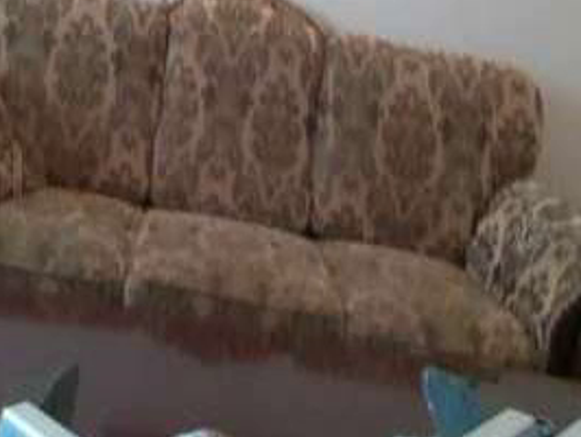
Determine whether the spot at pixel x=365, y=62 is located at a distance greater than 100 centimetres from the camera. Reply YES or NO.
YES.
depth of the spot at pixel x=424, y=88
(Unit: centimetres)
I'd estimate 248.8 centimetres.
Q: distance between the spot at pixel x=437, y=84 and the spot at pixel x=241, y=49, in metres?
It's about 0.682 metres.
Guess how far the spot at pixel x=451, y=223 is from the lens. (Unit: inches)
I'd estimate 98.2 inches.
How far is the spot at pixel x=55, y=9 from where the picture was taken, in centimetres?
231.5 centimetres or so.
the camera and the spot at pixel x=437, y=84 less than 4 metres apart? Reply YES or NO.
YES.
